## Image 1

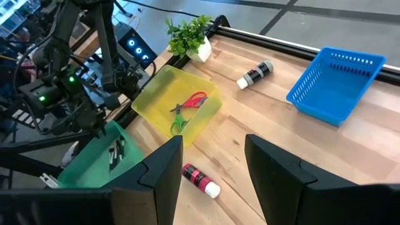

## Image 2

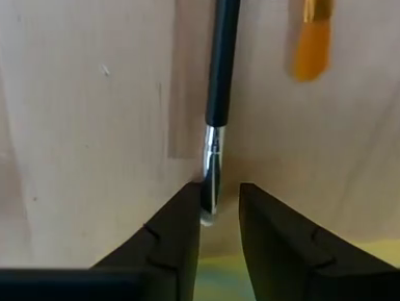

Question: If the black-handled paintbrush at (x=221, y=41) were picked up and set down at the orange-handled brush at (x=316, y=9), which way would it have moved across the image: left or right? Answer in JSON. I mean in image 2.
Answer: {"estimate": "right"}

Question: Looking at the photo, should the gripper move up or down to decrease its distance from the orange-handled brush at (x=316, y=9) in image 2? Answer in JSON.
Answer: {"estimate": "up"}

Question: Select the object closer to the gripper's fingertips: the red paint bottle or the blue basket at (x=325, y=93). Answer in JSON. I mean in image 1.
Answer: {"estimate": "red paint bottle"}

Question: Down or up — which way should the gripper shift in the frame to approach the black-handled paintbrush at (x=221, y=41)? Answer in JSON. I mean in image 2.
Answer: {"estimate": "up"}

